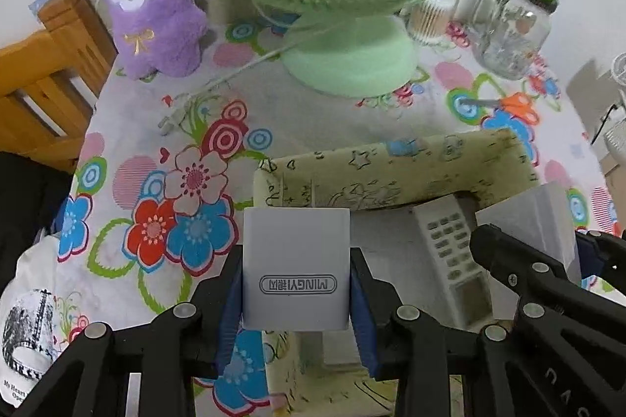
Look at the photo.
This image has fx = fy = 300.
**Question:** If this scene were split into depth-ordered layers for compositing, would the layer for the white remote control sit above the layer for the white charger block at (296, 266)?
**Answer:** No.

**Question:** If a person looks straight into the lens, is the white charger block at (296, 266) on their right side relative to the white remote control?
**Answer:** Yes.

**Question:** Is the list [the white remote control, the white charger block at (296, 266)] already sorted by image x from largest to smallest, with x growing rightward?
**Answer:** Yes.

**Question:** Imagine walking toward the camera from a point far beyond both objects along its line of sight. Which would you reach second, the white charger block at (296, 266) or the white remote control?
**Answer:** The white charger block.

